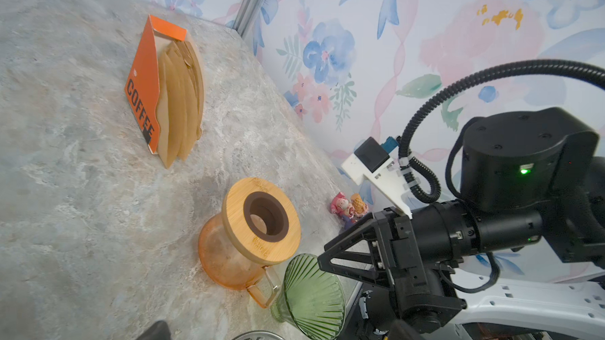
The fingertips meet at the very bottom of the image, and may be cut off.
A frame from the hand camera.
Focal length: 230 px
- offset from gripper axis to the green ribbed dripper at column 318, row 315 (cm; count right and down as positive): [5, 16]
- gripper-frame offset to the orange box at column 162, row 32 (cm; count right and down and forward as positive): [-15, -14, 30]
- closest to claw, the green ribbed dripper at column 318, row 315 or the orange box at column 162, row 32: green ribbed dripper
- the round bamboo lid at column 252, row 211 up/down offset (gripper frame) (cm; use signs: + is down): 4
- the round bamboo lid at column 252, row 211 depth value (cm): 27
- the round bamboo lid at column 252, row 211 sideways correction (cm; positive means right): -3
